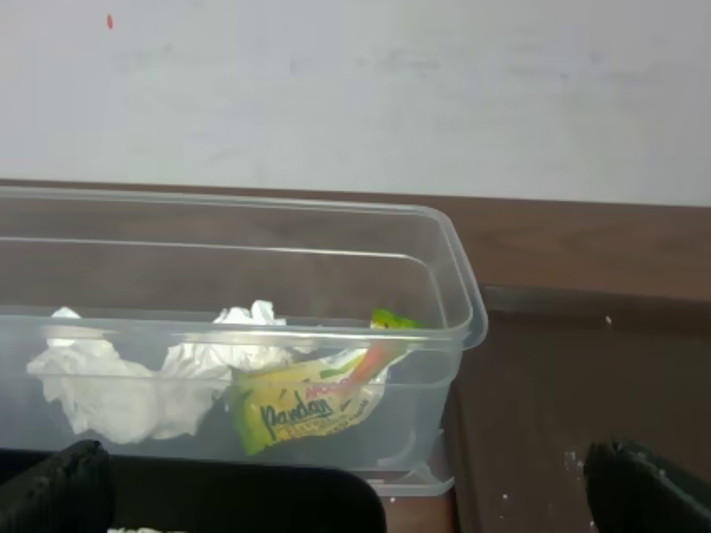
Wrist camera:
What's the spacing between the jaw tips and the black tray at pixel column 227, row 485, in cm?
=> 17.3 cm away.
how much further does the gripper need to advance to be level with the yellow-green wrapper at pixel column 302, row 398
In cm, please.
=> 12.9 cm.
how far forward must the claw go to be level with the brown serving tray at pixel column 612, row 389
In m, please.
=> Something like 0.217 m.
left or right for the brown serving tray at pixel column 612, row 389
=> Right!
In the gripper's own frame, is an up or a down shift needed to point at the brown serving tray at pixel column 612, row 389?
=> For pointing at the brown serving tray at pixel column 612, row 389, the required vertical shift in the gripper's own frame is down.
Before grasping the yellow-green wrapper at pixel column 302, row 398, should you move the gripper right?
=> No
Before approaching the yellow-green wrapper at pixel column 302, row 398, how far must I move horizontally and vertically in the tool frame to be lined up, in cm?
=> It's 2.0 cm to the left and 8.9 cm down in the gripper's frame.
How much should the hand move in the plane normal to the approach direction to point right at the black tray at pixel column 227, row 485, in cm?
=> The sideways and vertical offset from the gripper's axis to the black tray at pixel column 227, row 485 is 5.4 cm to the left and 12.3 cm down.
